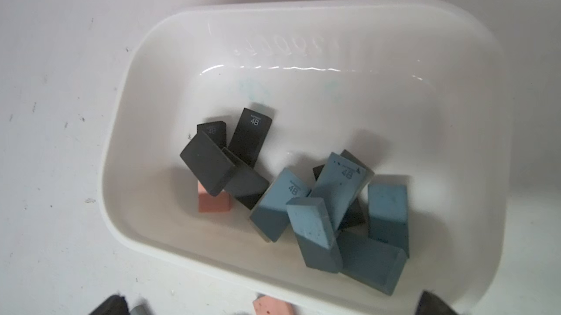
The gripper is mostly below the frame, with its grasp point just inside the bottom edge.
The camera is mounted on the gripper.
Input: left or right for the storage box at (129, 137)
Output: Left
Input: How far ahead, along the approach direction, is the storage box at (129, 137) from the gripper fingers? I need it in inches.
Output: 5.6 inches
